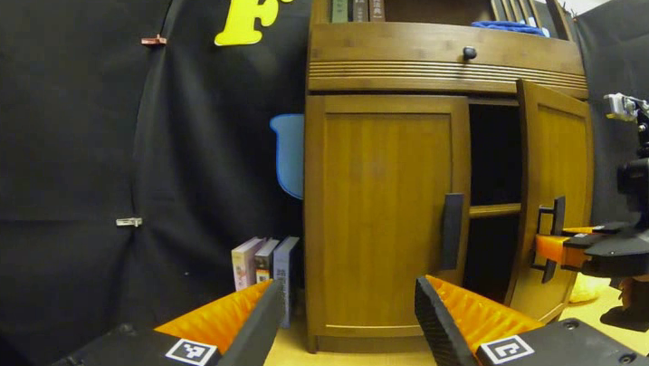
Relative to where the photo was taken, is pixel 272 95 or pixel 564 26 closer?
pixel 564 26

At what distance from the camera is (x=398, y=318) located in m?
0.509

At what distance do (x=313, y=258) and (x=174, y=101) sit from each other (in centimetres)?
78.6

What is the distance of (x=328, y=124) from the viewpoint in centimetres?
47.3

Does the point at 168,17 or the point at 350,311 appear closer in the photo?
the point at 350,311

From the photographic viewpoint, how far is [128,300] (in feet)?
2.469

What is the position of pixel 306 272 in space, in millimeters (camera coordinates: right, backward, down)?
(-35, -507, 185)

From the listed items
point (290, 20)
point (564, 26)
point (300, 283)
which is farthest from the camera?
point (290, 20)

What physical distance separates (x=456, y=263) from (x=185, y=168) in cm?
86.0

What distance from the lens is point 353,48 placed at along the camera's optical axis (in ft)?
1.493

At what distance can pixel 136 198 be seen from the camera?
84.4 centimetres

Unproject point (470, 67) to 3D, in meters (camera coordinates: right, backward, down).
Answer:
(0.256, -0.424, -0.224)

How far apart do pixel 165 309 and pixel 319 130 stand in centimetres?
101.1

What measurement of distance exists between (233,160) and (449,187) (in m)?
0.692

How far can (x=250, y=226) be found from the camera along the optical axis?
94.0 cm

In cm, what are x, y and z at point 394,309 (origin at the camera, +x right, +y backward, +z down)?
(12.8, -50.6, 28.4)

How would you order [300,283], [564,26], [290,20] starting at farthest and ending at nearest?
[290,20] > [300,283] > [564,26]

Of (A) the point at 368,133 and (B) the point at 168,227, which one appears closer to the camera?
(A) the point at 368,133

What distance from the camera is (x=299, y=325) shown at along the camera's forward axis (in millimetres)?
686

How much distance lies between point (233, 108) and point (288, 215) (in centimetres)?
43.8

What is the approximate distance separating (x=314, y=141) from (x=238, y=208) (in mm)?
560

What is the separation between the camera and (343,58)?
0.458 metres

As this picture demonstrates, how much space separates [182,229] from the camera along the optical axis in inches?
35.99
